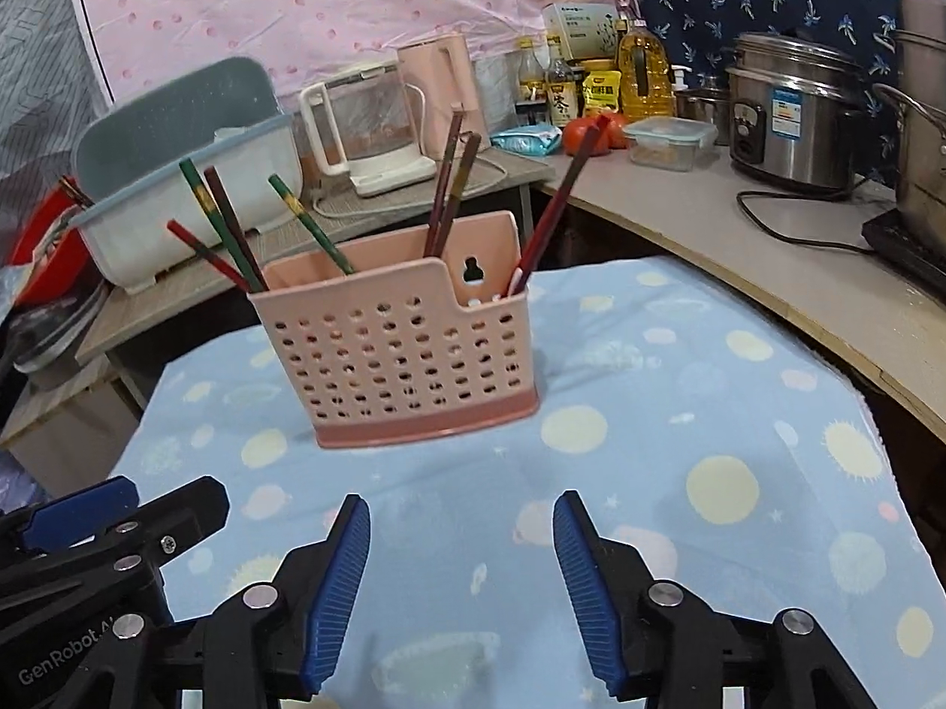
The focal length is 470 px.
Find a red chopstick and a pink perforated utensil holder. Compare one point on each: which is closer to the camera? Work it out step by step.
Red chopstick: at (201, 251), depth: about 25.2 cm
Pink perforated utensil holder: at (385, 352), depth: about 31.3 cm
Depths: 25.2 < 31.3
Answer: red chopstick
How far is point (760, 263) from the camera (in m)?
0.421
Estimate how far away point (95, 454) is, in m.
0.672
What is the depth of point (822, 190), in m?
0.525
